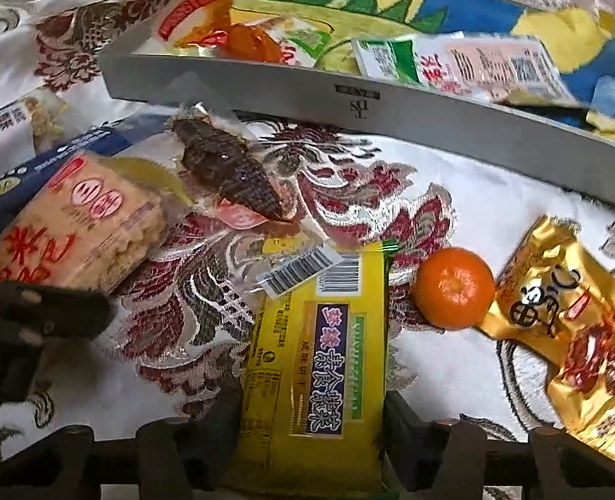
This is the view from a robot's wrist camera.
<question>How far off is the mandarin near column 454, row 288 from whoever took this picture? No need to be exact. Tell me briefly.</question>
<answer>About 17cm.</answer>
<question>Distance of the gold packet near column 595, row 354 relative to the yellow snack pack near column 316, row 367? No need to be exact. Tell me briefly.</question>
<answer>Straight line: 11cm.</answer>
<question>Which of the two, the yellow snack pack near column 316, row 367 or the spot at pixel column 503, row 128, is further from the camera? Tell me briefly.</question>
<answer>I think the spot at pixel column 503, row 128.</answer>
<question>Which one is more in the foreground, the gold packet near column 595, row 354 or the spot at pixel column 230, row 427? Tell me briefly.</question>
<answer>The spot at pixel column 230, row 427.</answer>
